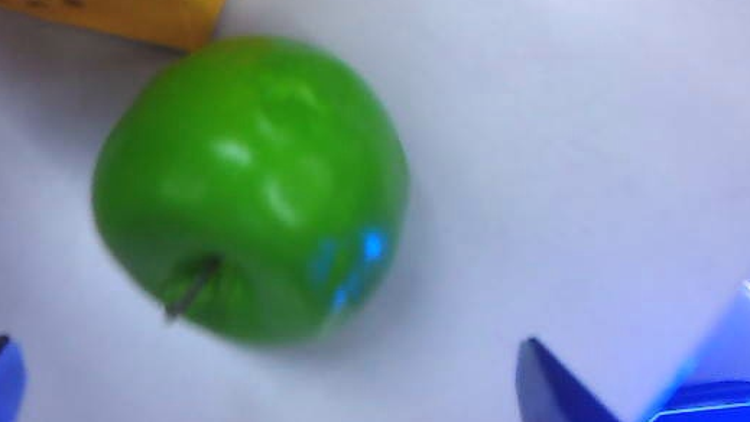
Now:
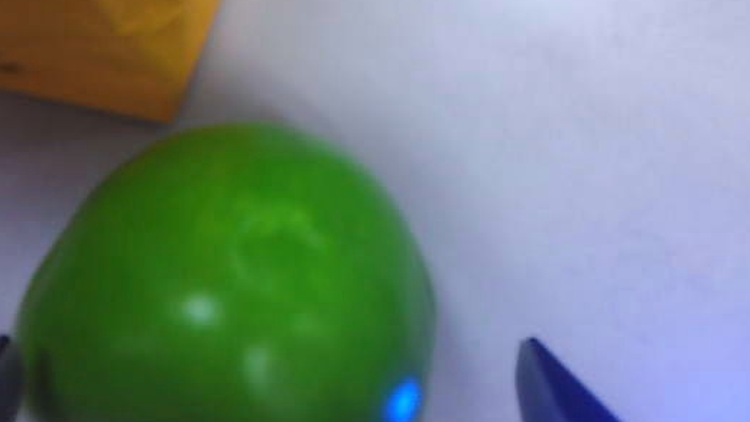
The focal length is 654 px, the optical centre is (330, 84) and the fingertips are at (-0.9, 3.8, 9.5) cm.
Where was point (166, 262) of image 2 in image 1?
[207, 118]
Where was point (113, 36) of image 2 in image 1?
out of view
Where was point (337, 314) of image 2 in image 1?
[330, 156]
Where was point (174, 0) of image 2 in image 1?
out of view
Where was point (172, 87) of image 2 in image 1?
[205, 18]
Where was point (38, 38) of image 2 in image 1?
out of view
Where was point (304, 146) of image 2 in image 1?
[310, 49]
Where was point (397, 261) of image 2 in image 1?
[378, 133]
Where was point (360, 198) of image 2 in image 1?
[352, 85]
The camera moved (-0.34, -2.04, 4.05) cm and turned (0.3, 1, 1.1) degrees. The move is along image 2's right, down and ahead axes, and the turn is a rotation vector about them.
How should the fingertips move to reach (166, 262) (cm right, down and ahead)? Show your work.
Match in image 1: (207, 118)
Lens distortion: small
Without the rotation = (207, 118) rotated by (-0.3, -1, -1.1) degrees = (196, 124)
Disparity in y = 124 - 262 = -138 px
Pixels from centre = 124 - 84 = 40 px
Depth = (focal length * move down - pixels from centre * move ahead) / disparity = (654 * (-2.04) - 40 * 4.05) / (-138) = (-1334.16 - 162) / (-138) = -1496.16 / (-138) = 10.8 cm
Right of the camera = (x - centre x) * depth / focal length = (166 - 330) * 10.8 / 654 = -2.7 cm
Down from the camera = (y - centre y) * depth / focal length = (262 - 84) * 10.8 / 654 = 2.9 cm
Offset = (right, down, depth) - fingertips = (-2.7, 2.9, 10.8) - (-0.9, 3.8, 9.5) = (-1.8, -0.9, 1.3) cm
If I closed now, would that point be between the fingertips? no
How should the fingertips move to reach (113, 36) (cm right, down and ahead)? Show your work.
Match in image 1: out of view, so can't triangulate
Depth by eye ~ 15.1 cm
Right of the camera = (x - centre x) * depth / focal length = (113 - 330) * 15.1 / 654 = -5.0 cm
Down from the camera = (y - centre y) * depth / focal length = (36 - 84) * 15.1 / 654 = -1.1 cm
Offset = (right, down, depth) - fingertips = (-5.0, -1.1, 15.1) - (-0.9, 3.8, 9.5) = (-4.1, -4.9, 5.6) cm
If I closed now, would that point be between the fingertips? no
